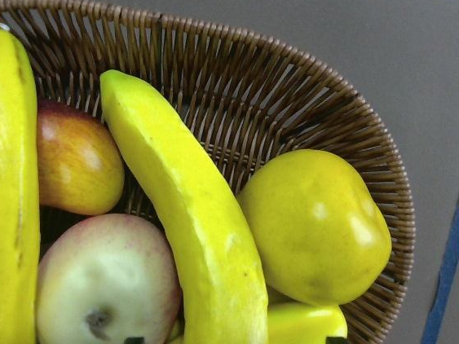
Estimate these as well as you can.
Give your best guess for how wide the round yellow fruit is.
Something like 0.062 m.

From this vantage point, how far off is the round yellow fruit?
Close to 0.165 m.

